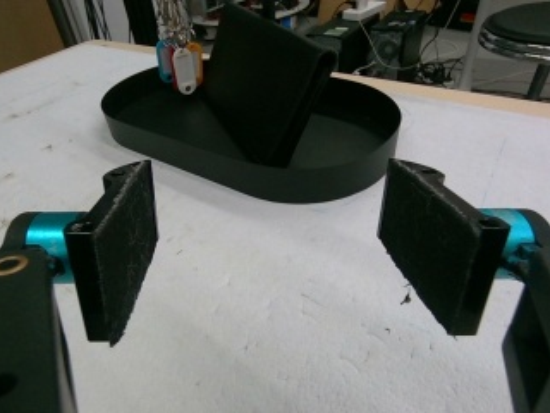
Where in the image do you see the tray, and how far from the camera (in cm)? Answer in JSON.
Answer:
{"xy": [339, 172], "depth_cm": 25.3}

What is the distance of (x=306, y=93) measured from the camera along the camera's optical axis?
26.4 cm

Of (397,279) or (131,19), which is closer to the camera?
(397,279)

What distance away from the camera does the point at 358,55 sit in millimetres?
1625

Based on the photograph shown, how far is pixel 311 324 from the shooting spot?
19.4 centimetres

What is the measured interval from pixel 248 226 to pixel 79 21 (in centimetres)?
190.0

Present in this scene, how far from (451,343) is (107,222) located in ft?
0.561

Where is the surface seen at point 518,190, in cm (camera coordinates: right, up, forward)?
(16.3, 1.1, 26.8)

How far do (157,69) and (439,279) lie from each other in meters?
0.412

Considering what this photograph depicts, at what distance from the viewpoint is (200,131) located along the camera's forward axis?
14.12 inches

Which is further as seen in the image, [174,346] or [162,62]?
[162,62]

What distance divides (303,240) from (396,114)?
0.464 ft

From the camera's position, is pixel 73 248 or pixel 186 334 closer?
pixel 73 248

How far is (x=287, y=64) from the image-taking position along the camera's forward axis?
27.5 centimetres

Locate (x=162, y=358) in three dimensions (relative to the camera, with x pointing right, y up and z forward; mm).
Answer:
(-56, -76, 181)

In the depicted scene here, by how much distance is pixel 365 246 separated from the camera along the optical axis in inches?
9.19

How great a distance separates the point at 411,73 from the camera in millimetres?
1761

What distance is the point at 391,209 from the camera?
10.9 centimetres
